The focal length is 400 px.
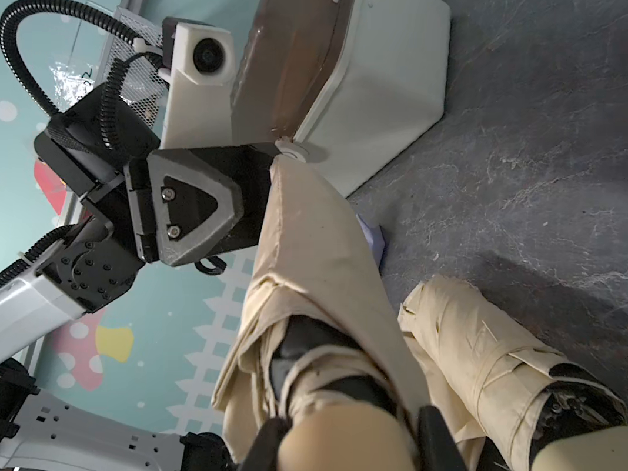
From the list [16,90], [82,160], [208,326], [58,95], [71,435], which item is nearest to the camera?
[82,160]

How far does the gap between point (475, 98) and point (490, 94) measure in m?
0.023

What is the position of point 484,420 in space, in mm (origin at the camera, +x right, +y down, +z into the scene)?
(89, 89, 201)

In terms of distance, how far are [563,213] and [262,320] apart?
0.235 m

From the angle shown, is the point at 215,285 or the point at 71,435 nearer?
the point at 71,435

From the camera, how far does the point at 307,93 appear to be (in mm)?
433

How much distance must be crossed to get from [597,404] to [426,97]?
326 mm

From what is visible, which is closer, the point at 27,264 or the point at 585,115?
the point at 585,115

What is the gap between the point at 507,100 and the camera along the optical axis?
1.123 ft

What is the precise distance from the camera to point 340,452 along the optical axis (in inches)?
2.74

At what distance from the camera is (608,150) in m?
0.236

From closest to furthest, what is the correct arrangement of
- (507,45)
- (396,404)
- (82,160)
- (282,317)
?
(396,404)
(282,317)
(82,160)
(507,45)

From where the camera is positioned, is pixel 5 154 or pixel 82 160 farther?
pixel 5 154

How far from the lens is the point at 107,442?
0.487 meters

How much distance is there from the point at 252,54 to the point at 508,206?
284mm

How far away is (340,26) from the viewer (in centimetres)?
39.0

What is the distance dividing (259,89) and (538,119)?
0.954 ft

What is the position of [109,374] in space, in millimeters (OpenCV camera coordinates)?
(-409, 261, 836)

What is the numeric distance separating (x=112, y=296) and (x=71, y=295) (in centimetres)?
3.4

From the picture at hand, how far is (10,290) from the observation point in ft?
1.204

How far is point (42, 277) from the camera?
0.358 meters

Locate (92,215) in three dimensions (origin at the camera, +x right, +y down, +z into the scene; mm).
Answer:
(-183, -16, 342)

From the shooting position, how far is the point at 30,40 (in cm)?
67.2
